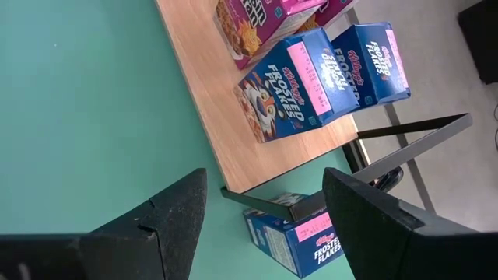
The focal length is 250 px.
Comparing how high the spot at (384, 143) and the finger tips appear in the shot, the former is higher.
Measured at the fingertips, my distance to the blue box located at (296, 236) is 14.1 centimeters.
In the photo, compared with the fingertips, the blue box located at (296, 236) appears lower.
